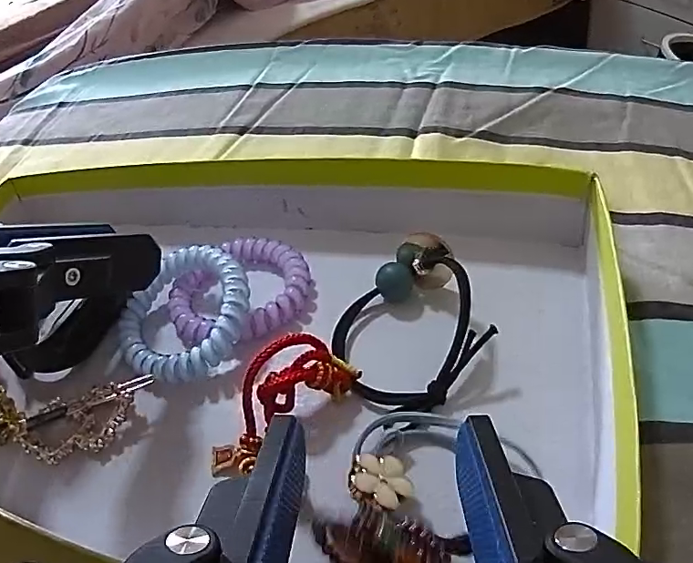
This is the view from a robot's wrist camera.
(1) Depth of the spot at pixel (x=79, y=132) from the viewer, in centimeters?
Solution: 34.3 centimeters.
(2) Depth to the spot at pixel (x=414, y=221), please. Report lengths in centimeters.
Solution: 21.2 centimeters.
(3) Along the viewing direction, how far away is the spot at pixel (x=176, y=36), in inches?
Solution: 28.5 inches.
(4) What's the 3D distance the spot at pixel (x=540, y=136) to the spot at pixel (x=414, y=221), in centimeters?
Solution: 9.6 centimeters.
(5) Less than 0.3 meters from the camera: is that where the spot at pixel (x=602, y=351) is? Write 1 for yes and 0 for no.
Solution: 1
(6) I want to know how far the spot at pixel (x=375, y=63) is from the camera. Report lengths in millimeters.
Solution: 331 millimeters.
